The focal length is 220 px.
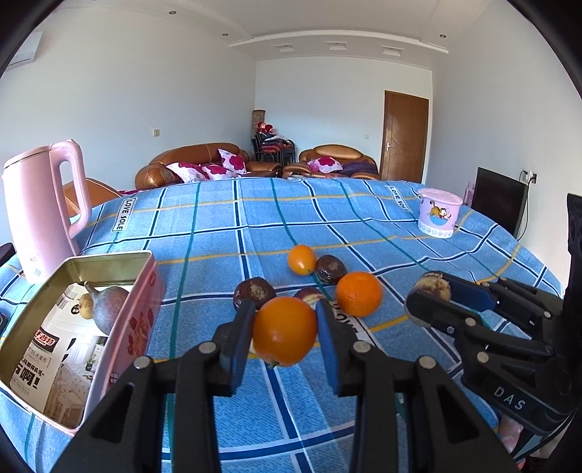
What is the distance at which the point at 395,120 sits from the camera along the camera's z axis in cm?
330.0

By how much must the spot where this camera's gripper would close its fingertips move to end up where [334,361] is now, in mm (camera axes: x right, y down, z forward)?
(19, 7, -56)

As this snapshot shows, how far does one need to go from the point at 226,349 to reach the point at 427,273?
14.2 cm

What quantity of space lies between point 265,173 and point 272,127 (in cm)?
143.3

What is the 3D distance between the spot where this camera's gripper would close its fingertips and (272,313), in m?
0.024

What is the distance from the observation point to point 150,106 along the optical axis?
6.195 feet

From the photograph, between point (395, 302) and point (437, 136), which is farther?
point (437, 136)

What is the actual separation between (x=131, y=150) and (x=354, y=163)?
3222mm

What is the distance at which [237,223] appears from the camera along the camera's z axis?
369 mm

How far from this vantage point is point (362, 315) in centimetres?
19.2

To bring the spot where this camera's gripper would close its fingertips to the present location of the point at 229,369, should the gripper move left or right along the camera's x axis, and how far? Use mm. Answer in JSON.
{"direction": "left", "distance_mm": 20}

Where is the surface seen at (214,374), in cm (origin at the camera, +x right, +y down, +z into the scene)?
(-2.5, 4.5, 6.8)

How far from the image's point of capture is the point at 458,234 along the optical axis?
38.0cm

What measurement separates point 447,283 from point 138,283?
24.6 centimetres

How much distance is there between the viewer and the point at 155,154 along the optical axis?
2.208 m

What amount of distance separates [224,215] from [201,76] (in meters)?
3.442

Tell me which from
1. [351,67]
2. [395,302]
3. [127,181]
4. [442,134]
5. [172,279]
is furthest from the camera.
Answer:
[351,67]

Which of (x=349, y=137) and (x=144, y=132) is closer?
(x=144, y=132)

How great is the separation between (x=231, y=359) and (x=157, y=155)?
115.02 inches

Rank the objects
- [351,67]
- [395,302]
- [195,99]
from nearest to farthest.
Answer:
[395,302], [195,99], [351,67]

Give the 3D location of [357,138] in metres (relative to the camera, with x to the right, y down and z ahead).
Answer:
(1.364, -2.073, 3.675)

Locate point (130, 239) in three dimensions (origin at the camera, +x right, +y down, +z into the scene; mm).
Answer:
(-265, -16, 316)

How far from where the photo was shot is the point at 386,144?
3.561 meters

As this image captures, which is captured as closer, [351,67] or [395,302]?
[395,302]

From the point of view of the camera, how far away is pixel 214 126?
3.077m

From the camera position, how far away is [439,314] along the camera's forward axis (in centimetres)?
10.3

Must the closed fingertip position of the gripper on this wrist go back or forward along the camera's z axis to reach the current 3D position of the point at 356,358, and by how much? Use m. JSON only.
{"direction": "back", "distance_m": 0.058}
